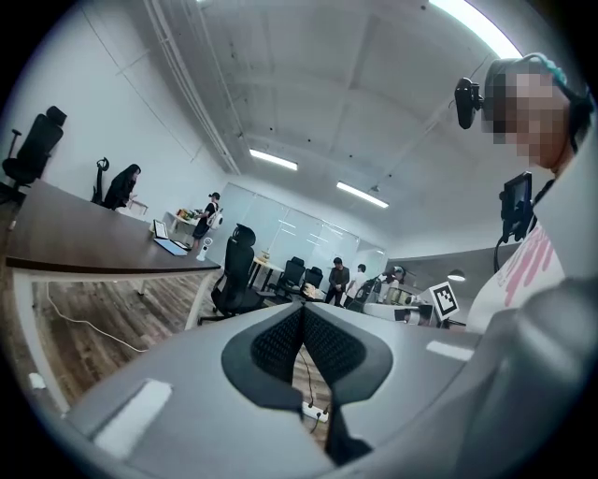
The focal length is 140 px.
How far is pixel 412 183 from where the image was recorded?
286.7 cm

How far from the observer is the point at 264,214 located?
12.843 ft

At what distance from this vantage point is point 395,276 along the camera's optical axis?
1.84 metres

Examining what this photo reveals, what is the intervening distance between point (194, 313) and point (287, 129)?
12.762 ft

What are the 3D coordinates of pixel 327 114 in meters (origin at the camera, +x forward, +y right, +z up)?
(2.297, 0.522, 2.429)

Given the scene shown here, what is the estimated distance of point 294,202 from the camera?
4041mm

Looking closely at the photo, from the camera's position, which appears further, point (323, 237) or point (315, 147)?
point (323, 237)

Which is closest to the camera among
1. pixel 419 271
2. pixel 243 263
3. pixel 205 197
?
pixel 243 263

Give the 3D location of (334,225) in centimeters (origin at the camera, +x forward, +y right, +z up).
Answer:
(397.6, 93.5, 27.2)

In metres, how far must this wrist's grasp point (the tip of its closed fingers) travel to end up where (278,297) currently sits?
3.55

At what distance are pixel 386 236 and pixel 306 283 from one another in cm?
284.9

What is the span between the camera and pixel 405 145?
2.18 m

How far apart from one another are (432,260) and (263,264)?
145.10 inches

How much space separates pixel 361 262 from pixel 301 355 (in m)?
3.01

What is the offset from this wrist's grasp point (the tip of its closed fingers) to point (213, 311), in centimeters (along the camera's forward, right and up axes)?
(142.1, -115.2, -93.3)

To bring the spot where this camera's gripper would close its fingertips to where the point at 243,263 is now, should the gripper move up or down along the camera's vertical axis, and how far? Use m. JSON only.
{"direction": "down", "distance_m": 0.196}

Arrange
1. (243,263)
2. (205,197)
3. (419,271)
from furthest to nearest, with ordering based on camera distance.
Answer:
(205,197) > (419,271) > (243,263)

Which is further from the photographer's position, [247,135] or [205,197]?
[205,197]

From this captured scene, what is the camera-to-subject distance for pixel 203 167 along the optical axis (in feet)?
10.22

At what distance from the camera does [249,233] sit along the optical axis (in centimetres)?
124.1

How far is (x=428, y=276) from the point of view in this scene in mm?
2918

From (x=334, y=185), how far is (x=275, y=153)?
6.597 feet

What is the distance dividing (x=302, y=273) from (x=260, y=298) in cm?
232.4

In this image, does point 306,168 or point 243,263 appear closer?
point 243,263

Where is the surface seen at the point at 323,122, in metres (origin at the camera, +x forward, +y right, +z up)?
(2.486, 0.470, 2.392)

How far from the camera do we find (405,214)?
380.0 cm

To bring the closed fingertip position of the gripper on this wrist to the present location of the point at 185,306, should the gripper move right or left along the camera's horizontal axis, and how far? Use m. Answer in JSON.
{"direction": "left", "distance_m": 1.374}
